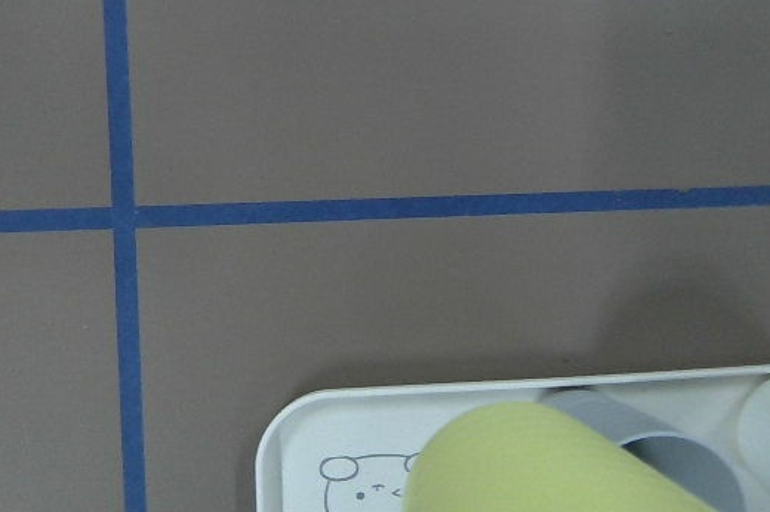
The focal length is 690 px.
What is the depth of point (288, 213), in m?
0.322
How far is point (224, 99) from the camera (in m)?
0.315
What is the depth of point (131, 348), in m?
0.319
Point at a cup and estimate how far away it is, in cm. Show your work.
Pixel: (687, 462)
Edges: (570, 389), (742, 497)
Span in pixels = sqrt((742 - 570)**2 + (497 - 389)**2) = 203 px
Real span ~ 8.6 cm
Distance = focal length * real span / span in pixels = 690 * 8.6 / 203 = 29.2 cm
